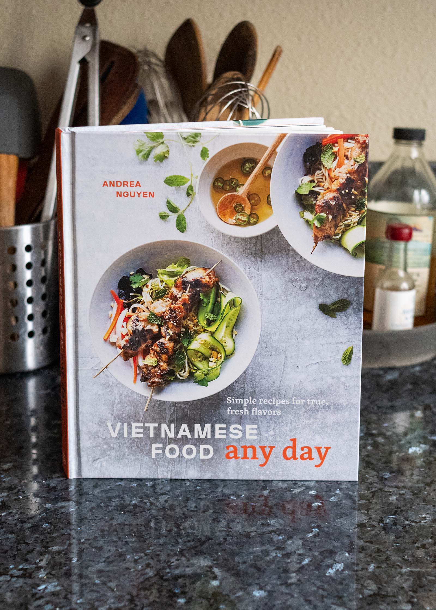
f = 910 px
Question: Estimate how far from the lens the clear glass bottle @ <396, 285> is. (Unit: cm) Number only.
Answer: 91.9

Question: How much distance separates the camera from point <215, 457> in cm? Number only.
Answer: 67.6

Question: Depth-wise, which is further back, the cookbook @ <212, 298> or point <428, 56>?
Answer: point <428, 56>

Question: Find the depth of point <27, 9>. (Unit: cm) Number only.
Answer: 95.8

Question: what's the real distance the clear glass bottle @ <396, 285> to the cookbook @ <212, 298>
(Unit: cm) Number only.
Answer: 32.3

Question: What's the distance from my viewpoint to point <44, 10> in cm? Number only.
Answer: 96.3

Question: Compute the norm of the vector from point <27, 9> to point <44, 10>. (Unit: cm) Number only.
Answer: 1.8

